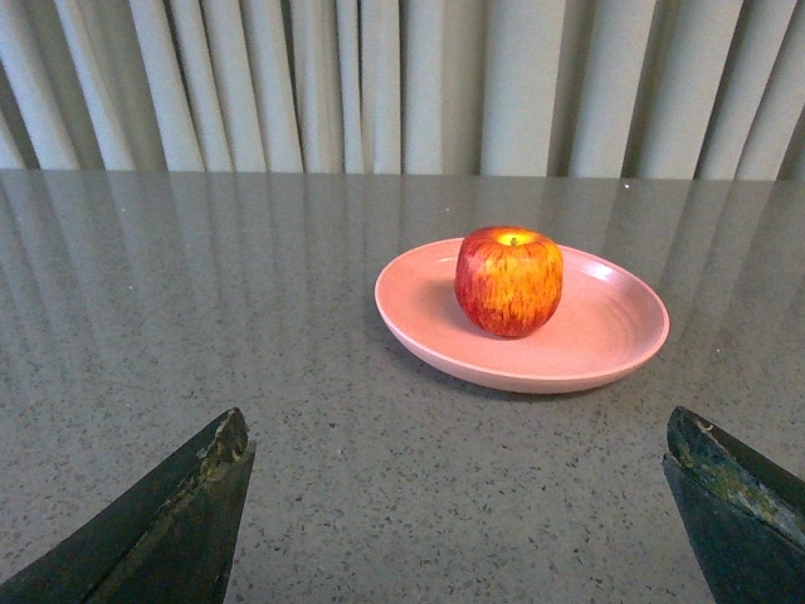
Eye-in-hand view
<question>Work out how far the gripper fingertips are from the plate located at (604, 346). Use inches. Leave out the unit.</question>
<answer>10.2</answer>
<question>Left/right offset of the apple with respect to the end effector? Use inches. Leave out the unit. Positive means right.</question>
<answer>2.2</answer>
<question>Still short of the apple after the jaws advance 13 inches straight ahead? Write 1 for yes and 0 for no.</question>
<answer>0</answer>
